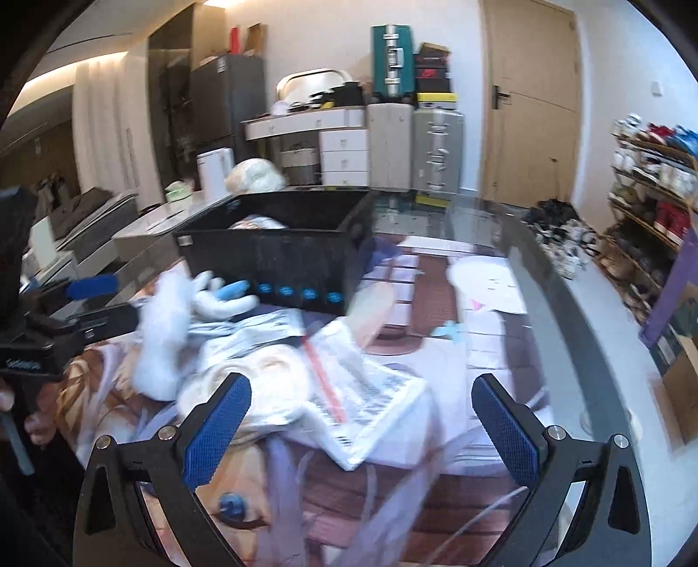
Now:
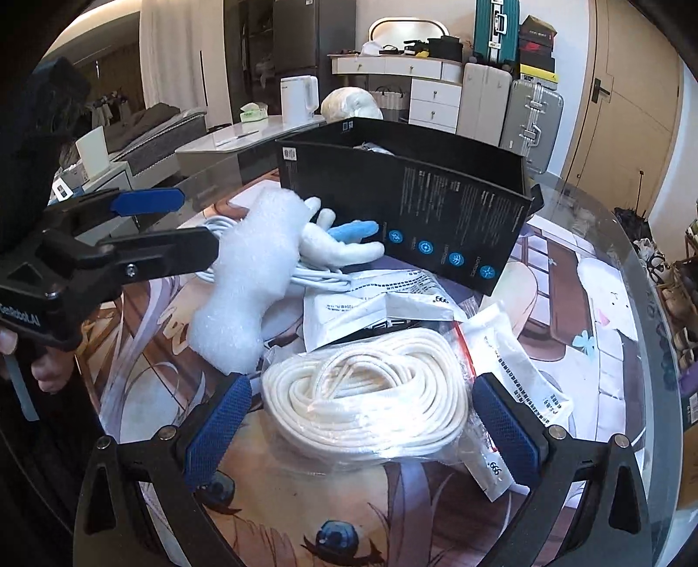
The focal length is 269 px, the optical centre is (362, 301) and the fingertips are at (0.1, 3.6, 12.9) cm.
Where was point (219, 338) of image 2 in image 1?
[149, 378]
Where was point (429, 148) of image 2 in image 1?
[299, 208]
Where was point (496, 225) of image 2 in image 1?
[324, 260]
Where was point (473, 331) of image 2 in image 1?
[318, 344]
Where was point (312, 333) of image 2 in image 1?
[203, 363]
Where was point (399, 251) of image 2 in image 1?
[271, 298]
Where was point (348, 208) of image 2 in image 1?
[232, 273]
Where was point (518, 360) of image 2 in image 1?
[353, 359]
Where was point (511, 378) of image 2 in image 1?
[349, 373]
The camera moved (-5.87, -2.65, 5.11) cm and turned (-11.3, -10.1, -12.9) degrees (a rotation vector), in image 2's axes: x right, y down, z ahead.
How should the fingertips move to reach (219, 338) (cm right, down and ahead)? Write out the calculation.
Same point in image 1: (149, 378)
Lens distortion: too large to triangulate
Depth by eye ≈ 11.0 cm
Right of the camera ≈ -6.6 cm
Down from the camera ≈ 1.7 cm
From the fingertips = (right, down, depth) - fingertips = (-6.6, 1.7, 11.0) - (0.1, 3.6, 12.9) = (-6.7, -1.9, -1.9) cm
Between the fingers? no
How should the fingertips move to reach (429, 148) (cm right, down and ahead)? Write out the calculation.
Same point in image 1: (299, 208)
Lens distortion: too large to triangulate
Depth by eye ≈ 22.2 cm
Right of the camera ≈ 6.4 cm
Down from the camera ≈ -14.8 cm
From the fingertips = (right, down, depth) - fingertips = (6.4, -14.8, 22.2) - (0.1, 3.6, 12.9) = (6.3, -18.4, 9.3) cm
Between the fingers? no
